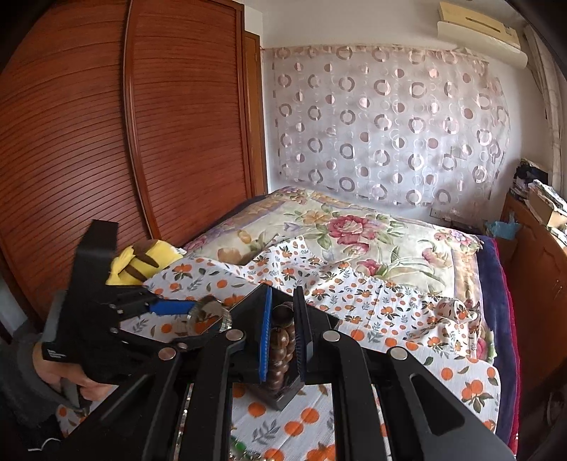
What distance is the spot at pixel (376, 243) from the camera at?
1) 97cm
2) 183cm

1

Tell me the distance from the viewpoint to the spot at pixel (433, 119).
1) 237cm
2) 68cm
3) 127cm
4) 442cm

3

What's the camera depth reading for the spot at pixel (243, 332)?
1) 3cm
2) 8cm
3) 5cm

2

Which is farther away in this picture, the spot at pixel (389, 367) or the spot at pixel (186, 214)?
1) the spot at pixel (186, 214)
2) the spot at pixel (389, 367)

1

